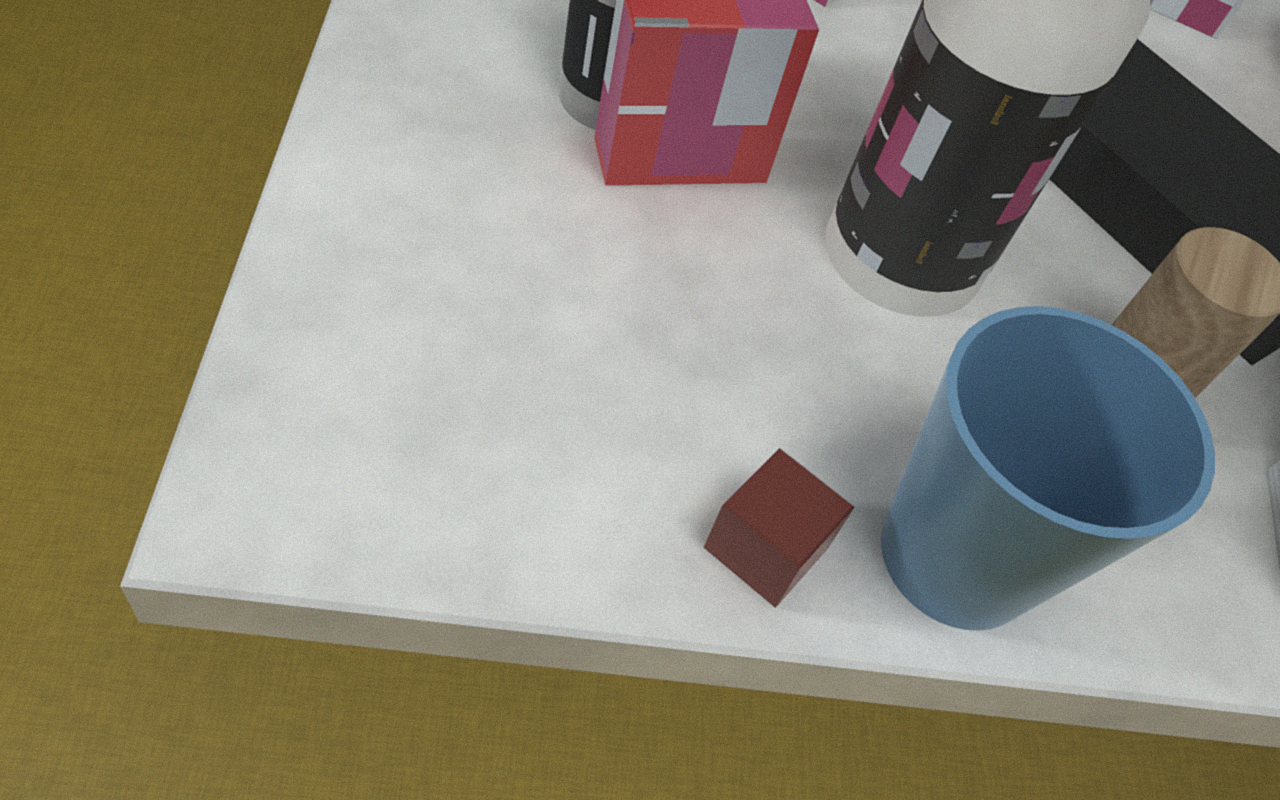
Give me the depth of the cube seen at (x=777, y=526).
1: 330 millimeters
2: 186 millimeters
1

Give me the depth of the box seen at (x=700, y=89).
1: 194 millimeters
2: 410 millimeters
2

Give me the depth of point (x=185, y=381).
1: 410 millimeters
2: 685 millimeters
3: 1142 millimeters
4: 1905 millimeters
3

Give me the depth of the cup seen at (x=1054, y=444).
1: 239 millimeters
2: 351 millimeters
2

Give me the depth of the cylinder seen at (x=1205, y=303).
1: 166 millimeters
2: 77 millimeters
3: 356 millimeters
3

Give me the depth of point (x=1009, y=580).
1: 178 millimeters
2: 313 millimeters
2

